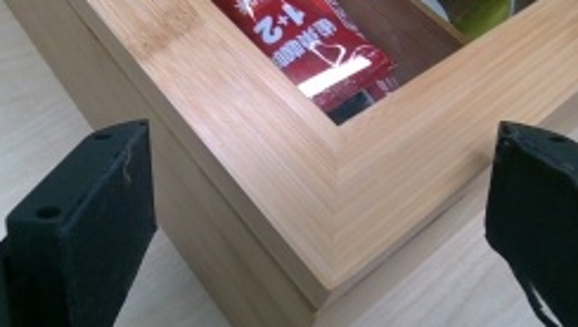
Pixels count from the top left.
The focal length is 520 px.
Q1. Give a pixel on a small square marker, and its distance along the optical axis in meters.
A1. not in the image

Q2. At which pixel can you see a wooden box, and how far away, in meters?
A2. 275,157, 0.10 m

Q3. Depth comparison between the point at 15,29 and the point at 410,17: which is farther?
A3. the point at 15,29

